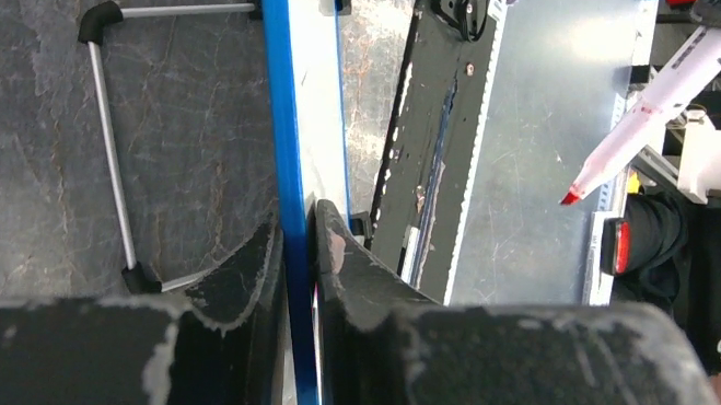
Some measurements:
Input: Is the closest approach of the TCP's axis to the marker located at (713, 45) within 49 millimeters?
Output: No.
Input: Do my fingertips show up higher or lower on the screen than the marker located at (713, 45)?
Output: Lower.
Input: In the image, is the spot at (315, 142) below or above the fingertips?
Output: Above.
